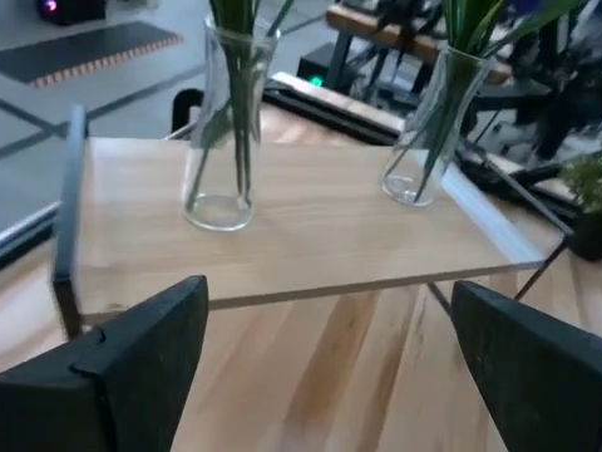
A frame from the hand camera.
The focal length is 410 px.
Distance of the point at (45, 111) from the lens, in m? -> roughly 2.14 metres
So how far away from us is the point at (88, 91) in this picture, in m? -> roughly 2.39 metres
Work out how far the point at (350, 239) is from the camera's viewpoint. Give it in m. -> roughly 0.34 metres
For the log: distance between the point at (105, 131) and the point at (88, 91), in m? -> roughly 0.47 metres
Find the distance between the point at (182, 21) and the point at (396, 254). Give it in m. -> roughly 3.98 metres
